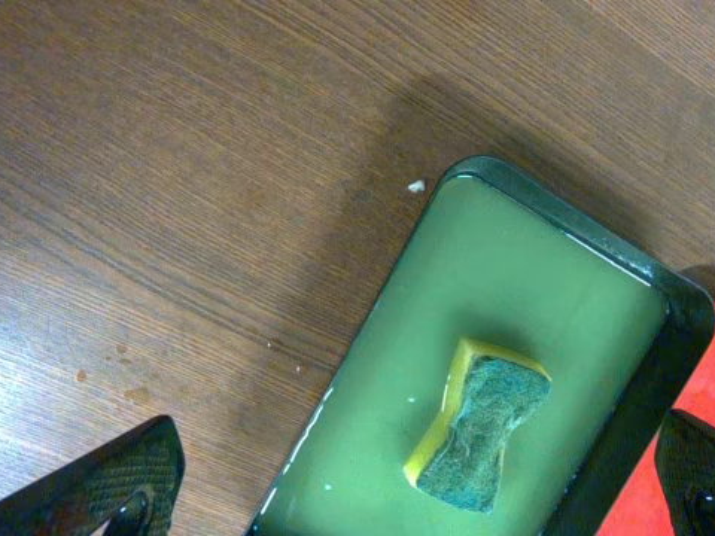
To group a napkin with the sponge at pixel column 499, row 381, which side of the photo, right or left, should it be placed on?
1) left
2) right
2
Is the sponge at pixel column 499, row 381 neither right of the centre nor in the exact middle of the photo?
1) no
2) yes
1
